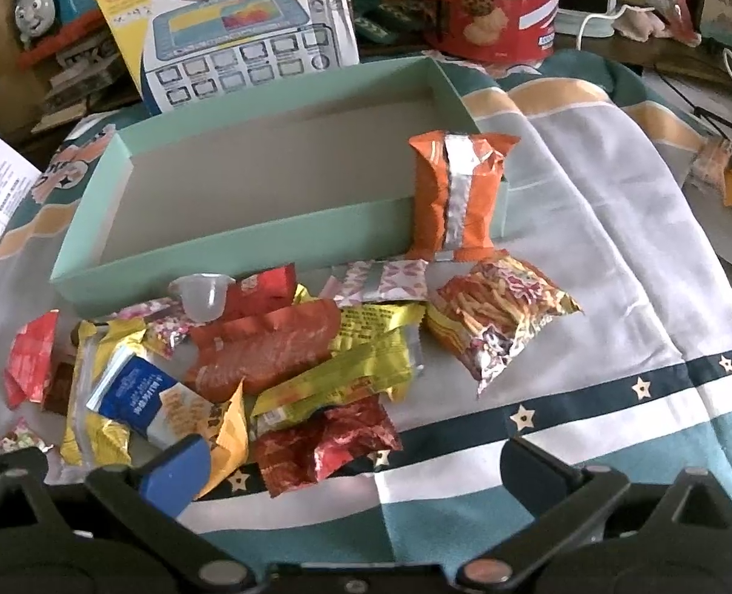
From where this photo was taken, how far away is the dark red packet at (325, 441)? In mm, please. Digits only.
237
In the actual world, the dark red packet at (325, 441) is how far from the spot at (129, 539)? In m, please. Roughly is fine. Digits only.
0.18
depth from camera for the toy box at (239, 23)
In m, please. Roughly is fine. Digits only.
0.48
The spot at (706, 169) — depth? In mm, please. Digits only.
409
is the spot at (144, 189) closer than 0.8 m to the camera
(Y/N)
Y
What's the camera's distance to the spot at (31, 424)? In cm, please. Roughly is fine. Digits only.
30
